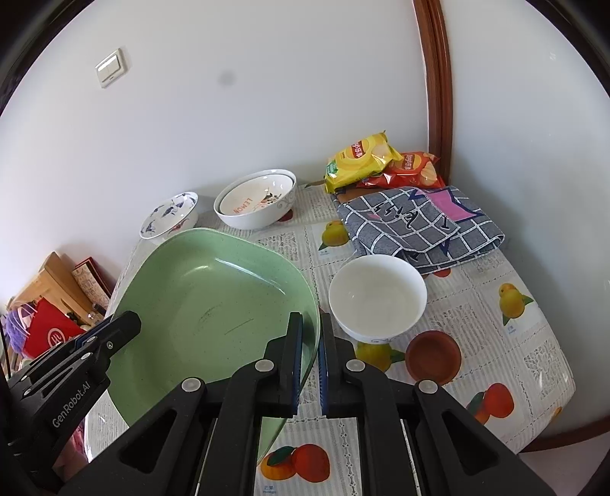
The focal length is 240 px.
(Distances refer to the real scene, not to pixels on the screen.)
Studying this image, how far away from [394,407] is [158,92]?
69.2 cm

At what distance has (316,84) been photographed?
45.4 cm

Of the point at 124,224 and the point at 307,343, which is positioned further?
the point at 124,224

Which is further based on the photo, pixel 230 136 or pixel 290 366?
pixel 230 136

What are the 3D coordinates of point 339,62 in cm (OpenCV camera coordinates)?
(7.2, -47.8, 41.8)

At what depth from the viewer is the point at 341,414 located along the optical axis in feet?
0.208

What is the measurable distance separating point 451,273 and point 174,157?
0.687 meters

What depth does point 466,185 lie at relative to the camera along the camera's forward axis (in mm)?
536

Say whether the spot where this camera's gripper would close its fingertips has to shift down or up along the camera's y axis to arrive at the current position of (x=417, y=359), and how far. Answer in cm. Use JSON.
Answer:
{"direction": "down", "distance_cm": 8.1}

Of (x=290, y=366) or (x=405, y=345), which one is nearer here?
(x=290, y=366)

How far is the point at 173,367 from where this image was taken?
0.429 feet

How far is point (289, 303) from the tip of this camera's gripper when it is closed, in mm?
19

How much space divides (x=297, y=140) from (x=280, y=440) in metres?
0.621

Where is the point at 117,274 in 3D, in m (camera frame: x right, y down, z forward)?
(-0.785, 0.058, 0.724)

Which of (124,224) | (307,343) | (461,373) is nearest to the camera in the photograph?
(307,343)

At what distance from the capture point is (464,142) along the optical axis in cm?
47.5

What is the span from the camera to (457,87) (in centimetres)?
39.5

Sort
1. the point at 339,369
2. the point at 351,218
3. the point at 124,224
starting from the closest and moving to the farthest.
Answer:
the point at 339,369 → the point at 351,218 → the point at 124,224

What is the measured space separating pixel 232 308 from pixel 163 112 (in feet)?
1.925

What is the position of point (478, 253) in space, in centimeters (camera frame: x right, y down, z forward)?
(28.8, -1.1, 32.6)

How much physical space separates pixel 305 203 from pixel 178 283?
1.389ft

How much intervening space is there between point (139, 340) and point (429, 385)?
18.4 cm

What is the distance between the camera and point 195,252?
0.521ft

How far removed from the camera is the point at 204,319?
14.4 cm

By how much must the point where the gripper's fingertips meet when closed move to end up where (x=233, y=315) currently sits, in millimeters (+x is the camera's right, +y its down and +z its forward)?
(-51, -1, 14)

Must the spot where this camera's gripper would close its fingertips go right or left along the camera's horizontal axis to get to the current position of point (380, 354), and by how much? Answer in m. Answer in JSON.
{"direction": "right", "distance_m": 0.090}

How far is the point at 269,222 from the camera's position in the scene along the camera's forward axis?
47.9 centimetres
